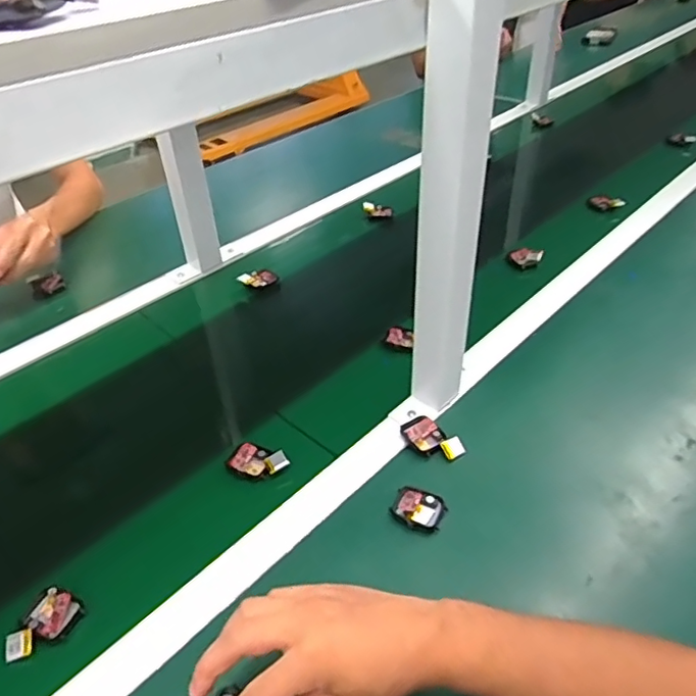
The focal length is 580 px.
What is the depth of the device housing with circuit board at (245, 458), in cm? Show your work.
Edges: (225, 465), (266, 465)
True size ≈ 4.2 cm
Apparent size = 266 − 225 = 41 px
Depth = focal length × true size ÷ apparent size = 580 × 4.2 ÷ 41 = 59.4 cm
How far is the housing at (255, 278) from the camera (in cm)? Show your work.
Edges: (240, 283), (277, 276)
True size ≈ 5.6 cm
Apparent size = √((277 − 240)² + (283 − 276)²) = 38 px
Depth = focal length × true size ÷ apparent size = 580 × 5.6 ÷ 38 = 85.5 cm
